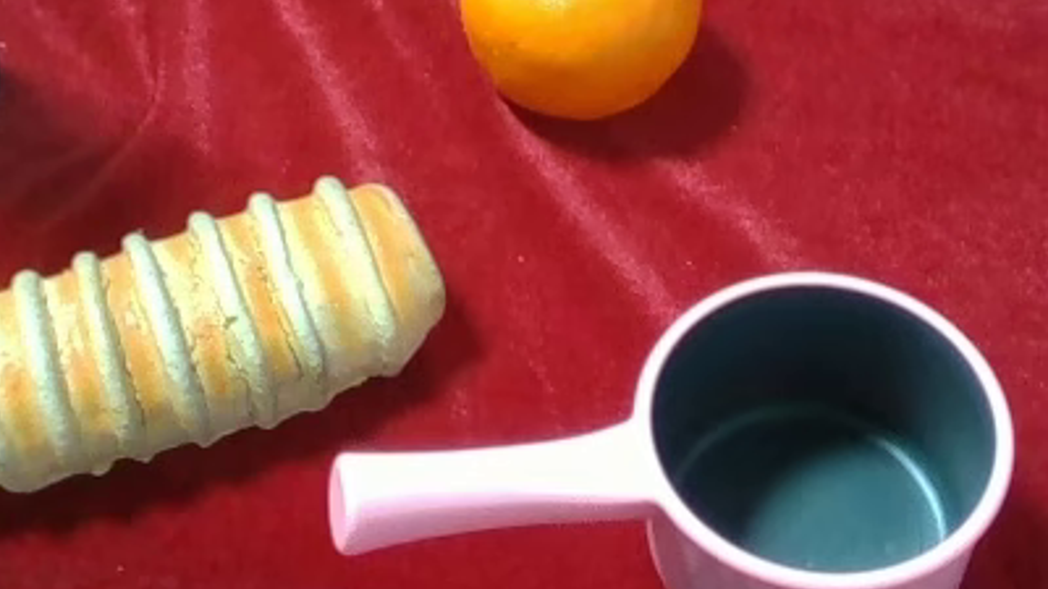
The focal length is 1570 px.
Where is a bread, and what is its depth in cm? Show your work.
Position in the image: (226, 325)
Edges: (131, 237), (196, 441)
Size in pixels = √((196 − 131)² + (441 − 237)²) = 214 px
Actual size ≈ 5.7 cm
Distance = focal length × actual size / size in pixels = 1570 × 5.7 / 214 = 41.8 cm
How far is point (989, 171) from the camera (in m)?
0.484
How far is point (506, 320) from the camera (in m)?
0.451
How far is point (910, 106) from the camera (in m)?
0.502
